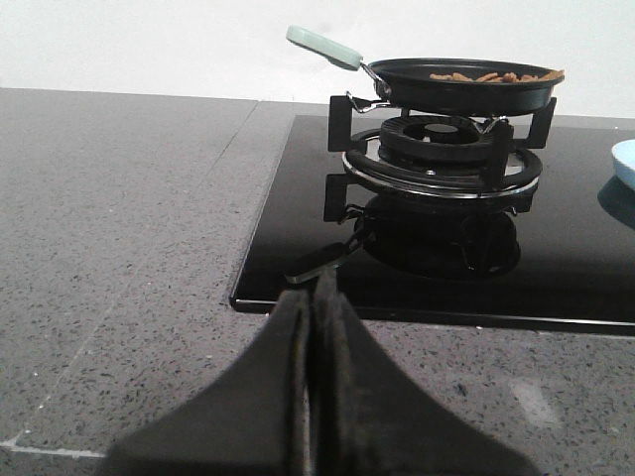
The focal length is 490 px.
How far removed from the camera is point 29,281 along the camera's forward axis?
0.27 meters

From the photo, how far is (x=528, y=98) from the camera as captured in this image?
0.37m

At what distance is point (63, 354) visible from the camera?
0.710 feet

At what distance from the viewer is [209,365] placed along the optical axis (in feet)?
0.70

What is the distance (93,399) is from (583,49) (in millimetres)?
726

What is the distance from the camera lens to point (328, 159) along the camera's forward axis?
1.542ft

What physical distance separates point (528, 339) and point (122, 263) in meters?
0.23

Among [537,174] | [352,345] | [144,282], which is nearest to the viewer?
[352,345]

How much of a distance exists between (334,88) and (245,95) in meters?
0.13

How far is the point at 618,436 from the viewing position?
186 mm

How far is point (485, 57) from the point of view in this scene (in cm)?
68.2

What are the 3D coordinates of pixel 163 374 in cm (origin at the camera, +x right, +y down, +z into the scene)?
(-6.6, 6.7, 20.8)

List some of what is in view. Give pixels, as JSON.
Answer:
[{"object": "meat", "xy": [493, 75]}]

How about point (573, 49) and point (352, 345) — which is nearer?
point (352, 345)

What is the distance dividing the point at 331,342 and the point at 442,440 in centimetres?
3.7

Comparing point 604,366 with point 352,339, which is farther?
point 604,366

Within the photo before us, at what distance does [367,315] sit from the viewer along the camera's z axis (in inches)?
9.83

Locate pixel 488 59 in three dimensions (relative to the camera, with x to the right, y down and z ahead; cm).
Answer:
(23.7, -21.9, 68.3)
